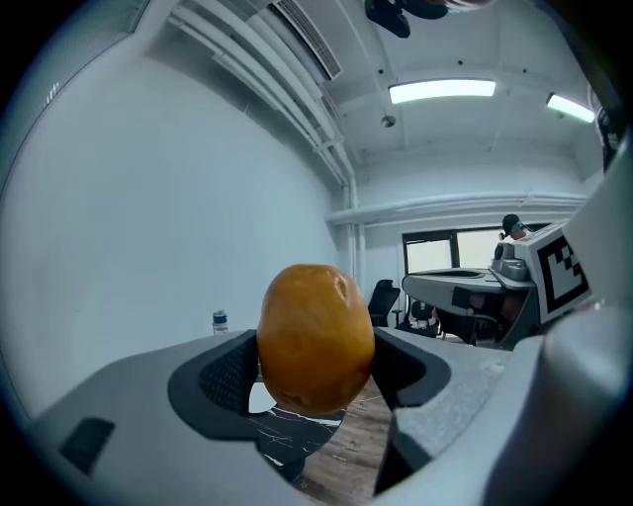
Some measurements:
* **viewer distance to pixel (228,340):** 0.3 feet
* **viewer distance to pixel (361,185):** 7.9 feet
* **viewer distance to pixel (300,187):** 5.8 feet
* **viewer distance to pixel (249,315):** 3.4 feet
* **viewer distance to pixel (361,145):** 7.3 feet
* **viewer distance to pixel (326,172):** 8.4 feet
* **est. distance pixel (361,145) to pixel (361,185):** 2.4 feet
